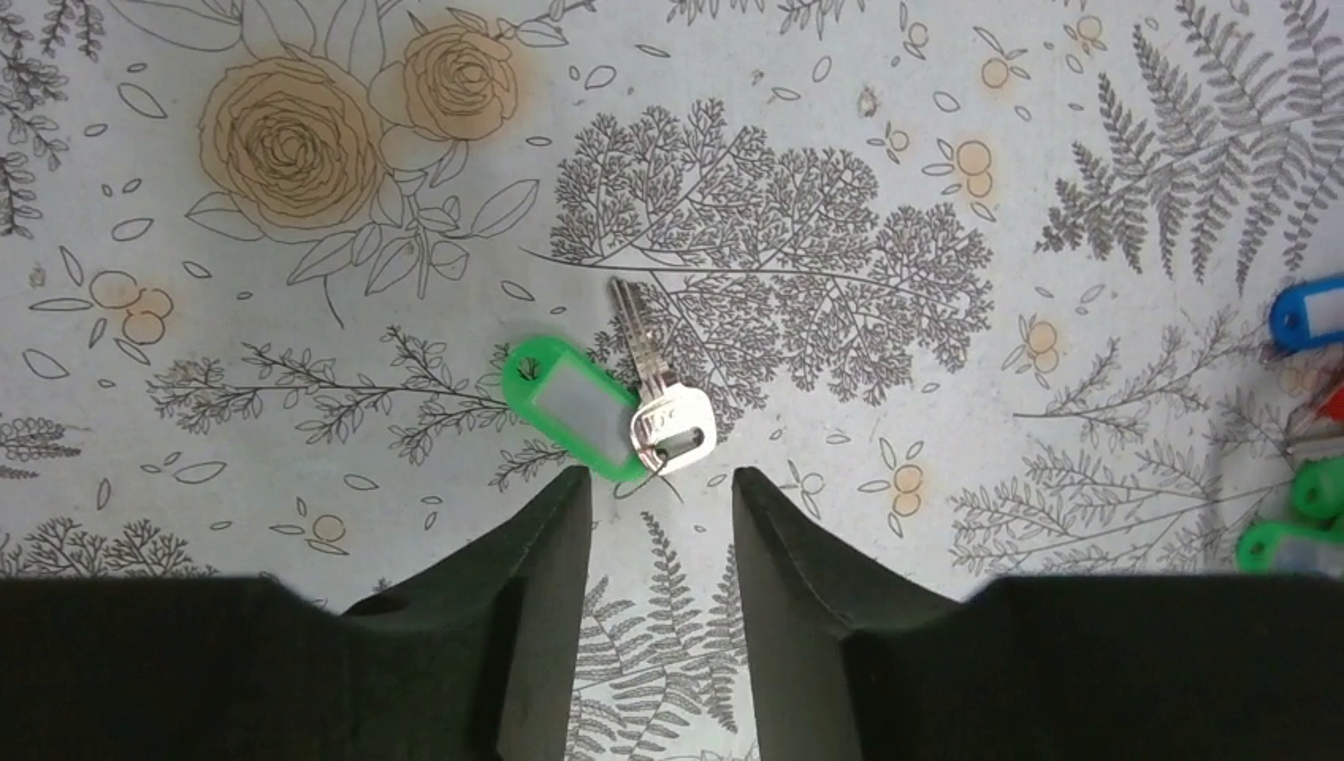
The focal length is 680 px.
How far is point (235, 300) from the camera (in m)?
0.159
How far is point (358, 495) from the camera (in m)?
0.172
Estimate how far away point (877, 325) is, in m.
0.197
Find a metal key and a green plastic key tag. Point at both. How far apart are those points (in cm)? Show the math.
Metal key: at (674, 435), depth ≈ 18.8 cm
Green plastic key tag: at (561, 395), depth ≈ 17.8 cm
Offset in the image plane ≈ 3.1 cm
Depth offset = 18.8 − 17.8 = 1.0 cm
Distance = √(offset in the image plane² + depth offset²) = √(3.1² + 1.0²) = 3.3 cm
